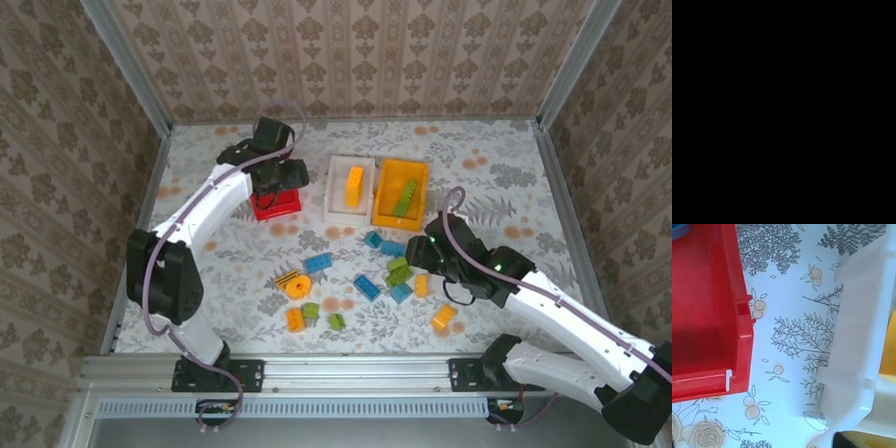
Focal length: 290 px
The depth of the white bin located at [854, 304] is 0.236 meters.
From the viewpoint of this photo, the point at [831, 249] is 0.277 meters away.
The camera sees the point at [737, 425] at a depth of 0.245 meters.
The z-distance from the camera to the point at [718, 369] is 0.203 meters.
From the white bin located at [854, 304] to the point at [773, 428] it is 0.124 meters.
